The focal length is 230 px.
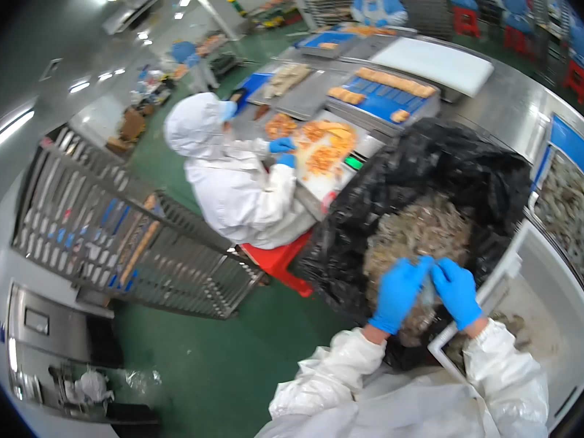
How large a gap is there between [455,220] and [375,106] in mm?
608

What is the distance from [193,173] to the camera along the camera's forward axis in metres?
0.75

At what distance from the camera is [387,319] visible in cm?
32.0

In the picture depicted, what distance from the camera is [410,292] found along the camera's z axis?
1.053 ft

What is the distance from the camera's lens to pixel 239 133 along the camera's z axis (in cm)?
140.4

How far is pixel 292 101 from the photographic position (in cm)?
128.3

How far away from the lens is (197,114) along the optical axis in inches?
23.25

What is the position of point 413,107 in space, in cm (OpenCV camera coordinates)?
(49.5, -45.5, 73.5)

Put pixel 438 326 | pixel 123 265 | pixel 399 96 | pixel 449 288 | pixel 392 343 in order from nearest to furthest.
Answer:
1. pixel 449 288
2. pixel 438 326
3. pixel 392 343
4. pixel 399 96
5. pixel 123 265

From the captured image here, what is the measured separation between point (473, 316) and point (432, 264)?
12.6 centimetres

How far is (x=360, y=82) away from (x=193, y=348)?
2.67 meters

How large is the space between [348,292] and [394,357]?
196mm

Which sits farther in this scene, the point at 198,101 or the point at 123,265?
the point at 123,265

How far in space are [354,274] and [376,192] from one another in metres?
0.24

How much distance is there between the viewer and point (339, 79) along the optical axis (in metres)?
1.08

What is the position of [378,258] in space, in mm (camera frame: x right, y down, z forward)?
(230, 107, 566)

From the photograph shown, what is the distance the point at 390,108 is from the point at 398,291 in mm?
798

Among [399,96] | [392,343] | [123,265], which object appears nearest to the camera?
[392,343]

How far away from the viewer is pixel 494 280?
0.32 metres

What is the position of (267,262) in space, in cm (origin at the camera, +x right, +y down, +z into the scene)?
(-13.2, 23.0, 116.3)

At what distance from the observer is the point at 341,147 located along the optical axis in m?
0.89

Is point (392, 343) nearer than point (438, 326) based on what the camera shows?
No
